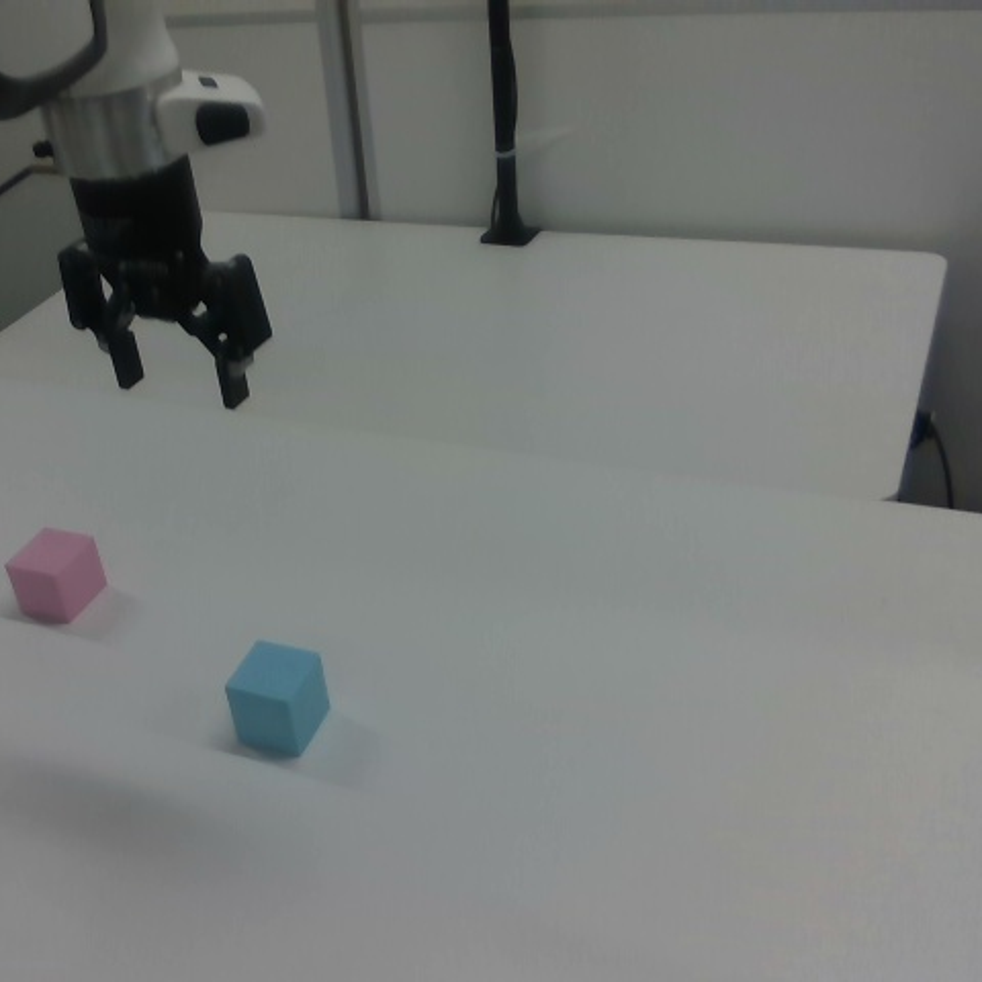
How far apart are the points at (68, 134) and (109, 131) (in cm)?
2.6
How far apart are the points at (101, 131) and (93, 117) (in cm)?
0.9
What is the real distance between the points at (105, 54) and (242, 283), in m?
0.16
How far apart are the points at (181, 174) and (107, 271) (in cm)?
9.4
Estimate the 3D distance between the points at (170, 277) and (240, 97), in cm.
12.1
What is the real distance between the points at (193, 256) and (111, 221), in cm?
5.6
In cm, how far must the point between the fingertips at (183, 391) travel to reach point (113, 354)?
5.4
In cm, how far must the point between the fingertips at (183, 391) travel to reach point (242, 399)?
5.5
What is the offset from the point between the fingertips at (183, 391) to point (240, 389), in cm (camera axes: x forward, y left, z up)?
-4.0, -4.2, -0.2
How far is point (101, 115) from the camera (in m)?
0.71
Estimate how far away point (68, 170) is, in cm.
74.0
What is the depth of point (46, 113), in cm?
72.6
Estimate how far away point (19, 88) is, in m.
0.64
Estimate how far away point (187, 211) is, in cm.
76.8
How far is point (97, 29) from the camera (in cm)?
66.3
